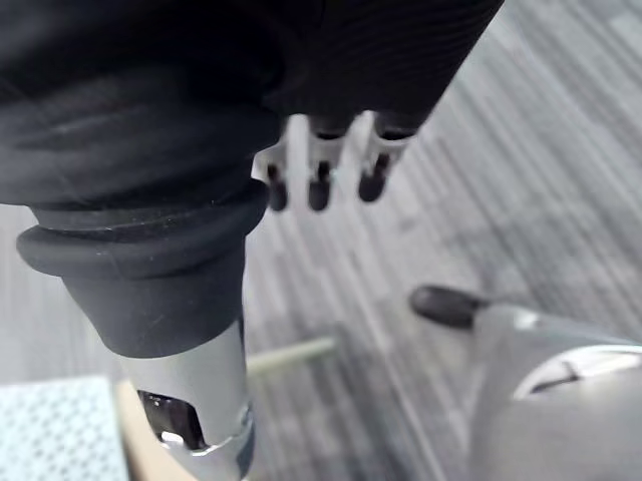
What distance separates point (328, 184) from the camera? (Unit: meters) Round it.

Around 0.14 meters.

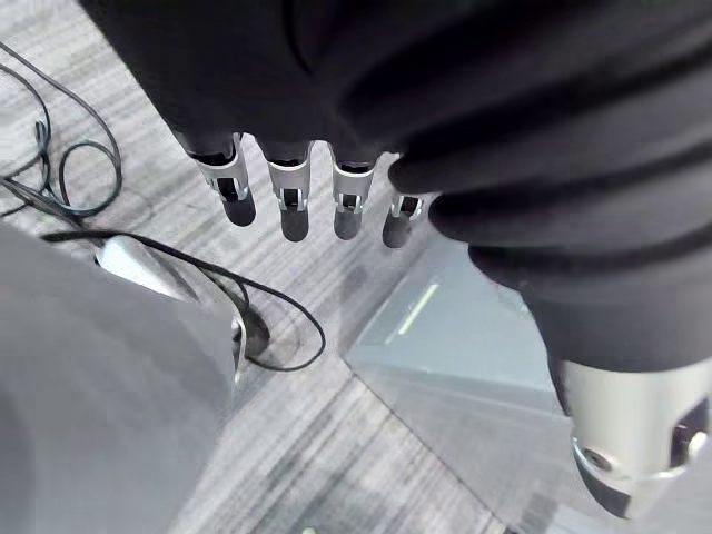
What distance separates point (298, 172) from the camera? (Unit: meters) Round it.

Around 0.15 meters.

